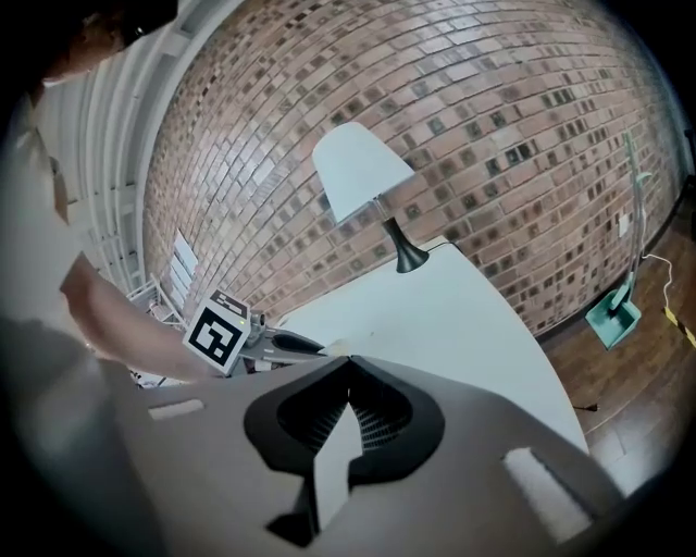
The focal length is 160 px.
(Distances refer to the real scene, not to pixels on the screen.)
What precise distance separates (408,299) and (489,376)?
0.663 ft

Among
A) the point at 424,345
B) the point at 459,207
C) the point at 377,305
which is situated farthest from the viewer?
the point at 459,207

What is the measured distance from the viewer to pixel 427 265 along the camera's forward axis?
366mm

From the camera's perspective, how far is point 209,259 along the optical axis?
32.18 inches

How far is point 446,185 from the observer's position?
40.3cm

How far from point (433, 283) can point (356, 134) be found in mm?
335

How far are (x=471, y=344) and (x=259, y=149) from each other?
31.31 inches

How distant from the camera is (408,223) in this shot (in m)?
0.48

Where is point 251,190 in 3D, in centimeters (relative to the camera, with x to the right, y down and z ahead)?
(-39.5, -34.8, 55.8)

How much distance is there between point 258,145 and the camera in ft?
1.53

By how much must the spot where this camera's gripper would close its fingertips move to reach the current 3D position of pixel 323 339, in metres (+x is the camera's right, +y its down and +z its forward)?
(-0.056, 0.094, 0.264)

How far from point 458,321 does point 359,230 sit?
0.42m

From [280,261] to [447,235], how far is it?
0.65m

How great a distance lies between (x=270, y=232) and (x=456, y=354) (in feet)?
2.30

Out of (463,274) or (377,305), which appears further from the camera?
(377,305)

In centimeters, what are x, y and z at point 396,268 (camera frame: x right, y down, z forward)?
(13.1, -2.7, 45.7)

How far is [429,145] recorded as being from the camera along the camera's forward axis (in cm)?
36.4

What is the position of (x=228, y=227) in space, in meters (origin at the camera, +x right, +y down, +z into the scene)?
(-0.584, -0.239, 0.671)

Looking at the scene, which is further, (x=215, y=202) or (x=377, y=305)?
(x=215, y=202)

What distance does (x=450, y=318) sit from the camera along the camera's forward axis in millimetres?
205

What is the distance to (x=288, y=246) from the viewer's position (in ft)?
2.07

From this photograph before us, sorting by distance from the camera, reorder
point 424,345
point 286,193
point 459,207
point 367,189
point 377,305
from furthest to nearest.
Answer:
1. point 286,193
2. point 459,207
3. point 377,305
4. point 367,189
5. point 424,345

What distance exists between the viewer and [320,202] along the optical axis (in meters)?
0.52

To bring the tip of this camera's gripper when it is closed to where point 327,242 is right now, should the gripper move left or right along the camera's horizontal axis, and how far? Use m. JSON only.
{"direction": "left", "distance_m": 0.073}

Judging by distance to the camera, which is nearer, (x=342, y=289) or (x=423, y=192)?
(x=423, y=192)

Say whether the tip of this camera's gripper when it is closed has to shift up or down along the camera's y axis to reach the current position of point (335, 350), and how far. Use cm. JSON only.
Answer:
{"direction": "down", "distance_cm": 5.7}

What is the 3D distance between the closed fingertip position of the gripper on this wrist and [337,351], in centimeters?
14.0
